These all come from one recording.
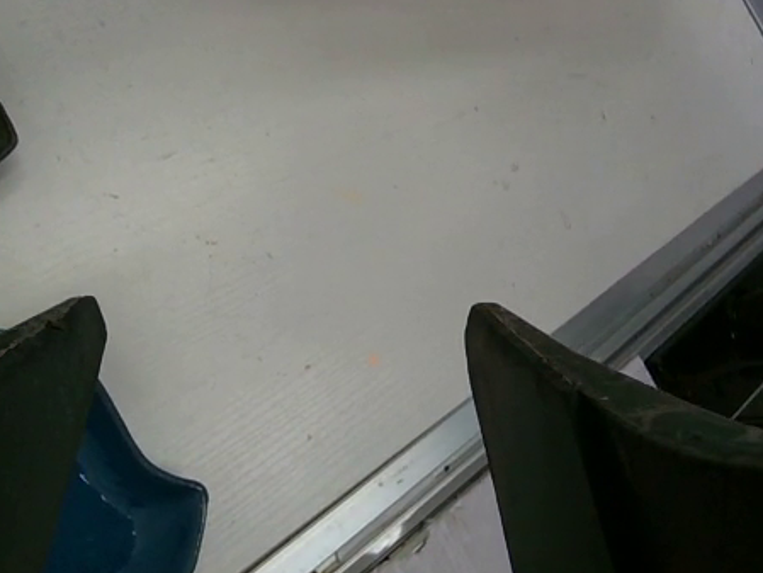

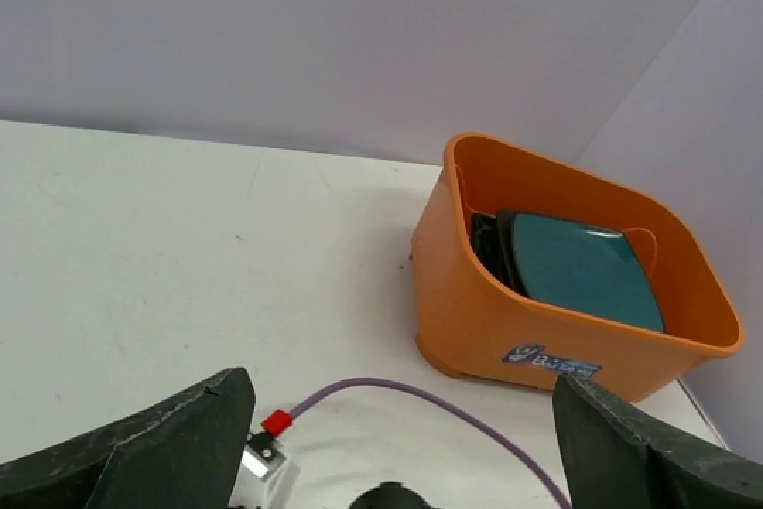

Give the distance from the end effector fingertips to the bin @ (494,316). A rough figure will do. 40 centimeters
